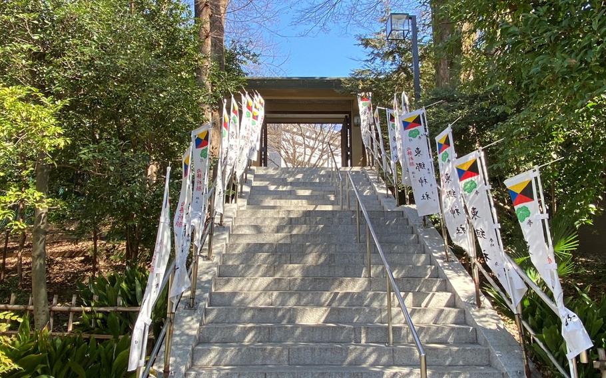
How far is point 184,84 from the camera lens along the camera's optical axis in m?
7.02

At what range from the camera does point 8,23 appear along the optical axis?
189 inches

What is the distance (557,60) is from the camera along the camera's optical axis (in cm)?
324

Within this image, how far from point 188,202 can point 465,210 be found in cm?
307

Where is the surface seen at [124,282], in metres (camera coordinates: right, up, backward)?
(-2.16, -1.14, -5.22)

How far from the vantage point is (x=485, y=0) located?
405 cm

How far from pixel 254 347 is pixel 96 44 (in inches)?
158

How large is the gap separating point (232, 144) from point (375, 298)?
3.55 metres

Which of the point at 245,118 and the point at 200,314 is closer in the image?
the point at 200,314

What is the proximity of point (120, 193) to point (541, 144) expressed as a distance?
556 centimetres

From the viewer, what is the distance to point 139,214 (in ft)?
20.9

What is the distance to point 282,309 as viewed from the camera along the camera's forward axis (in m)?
4.72

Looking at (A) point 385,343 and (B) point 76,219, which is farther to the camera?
(B) point 76,219

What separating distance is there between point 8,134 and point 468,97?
6.95 metres

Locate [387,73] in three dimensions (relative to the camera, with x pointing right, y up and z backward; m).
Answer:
(2.58, 3.51, -13.05)

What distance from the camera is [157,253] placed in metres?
3.43

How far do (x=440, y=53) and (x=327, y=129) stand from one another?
22605 millimetres

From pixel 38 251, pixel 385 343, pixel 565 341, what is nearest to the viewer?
pixel 565 341

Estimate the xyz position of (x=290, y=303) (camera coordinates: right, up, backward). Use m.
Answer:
(-0.15, -1.33, -5.01)

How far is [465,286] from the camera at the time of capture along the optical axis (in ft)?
16.5

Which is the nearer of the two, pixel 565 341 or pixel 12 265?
pixel 565 341

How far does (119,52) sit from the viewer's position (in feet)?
17.8

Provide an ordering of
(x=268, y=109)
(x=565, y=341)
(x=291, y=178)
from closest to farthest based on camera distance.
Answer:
1. (x=565, y=341)
2. (x=291, y=178)
3. (x=268, y=109)
